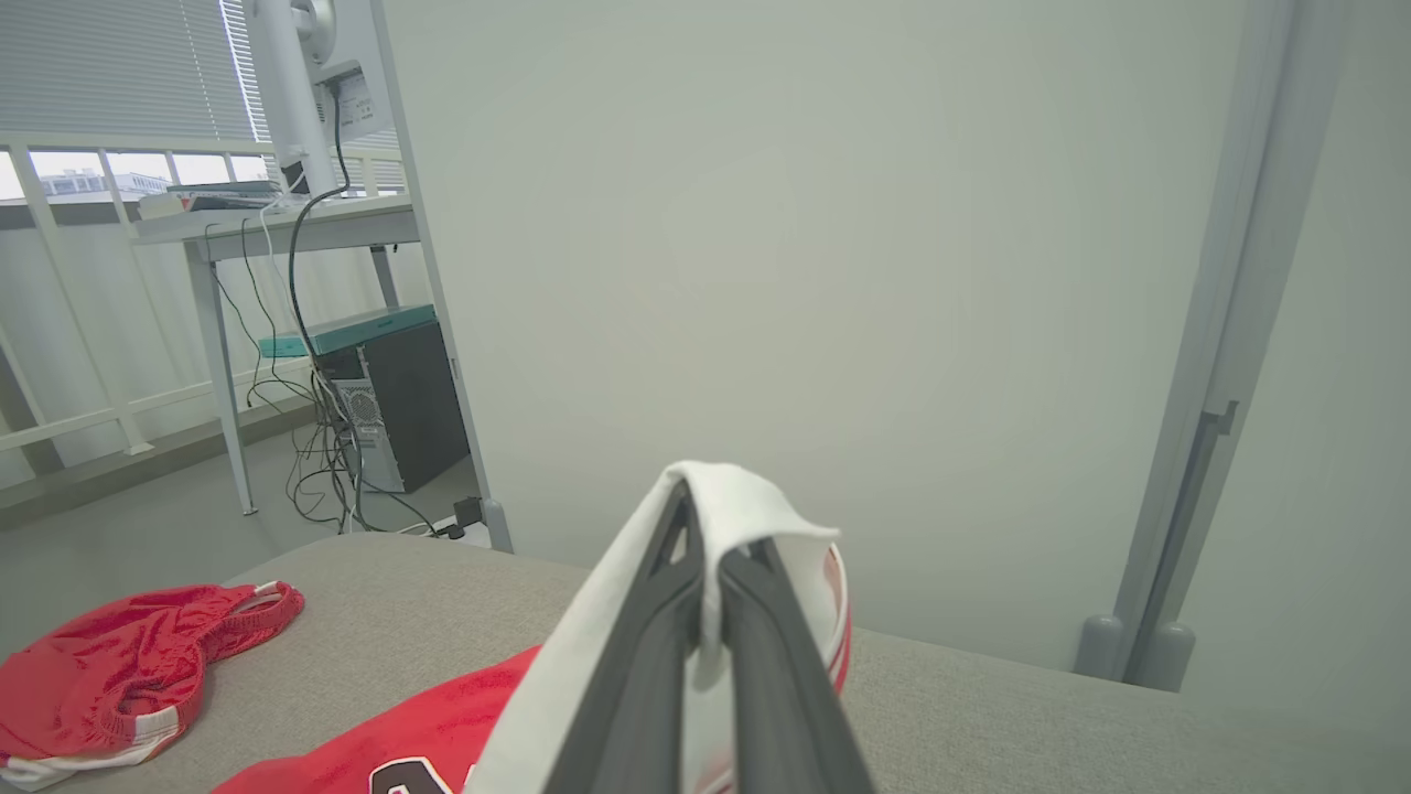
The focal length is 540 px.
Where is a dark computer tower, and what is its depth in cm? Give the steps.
Position in the image: (389, 373)
Edge pixels: (376, 338), (421, 484)
Size in the image = sqrt((421 - 376)^2 + (484 - 338)^2) = 153 px
Actual size ≈ 35.8 cm
Depth = focal length * actual size / size in the image = 540 * 35.8 / 153 = 126.4 cm
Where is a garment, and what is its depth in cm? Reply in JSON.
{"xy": [115, 665], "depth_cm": 38.7}
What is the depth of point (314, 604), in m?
0.49
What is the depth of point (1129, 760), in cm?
31.3
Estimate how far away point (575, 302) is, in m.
0.75
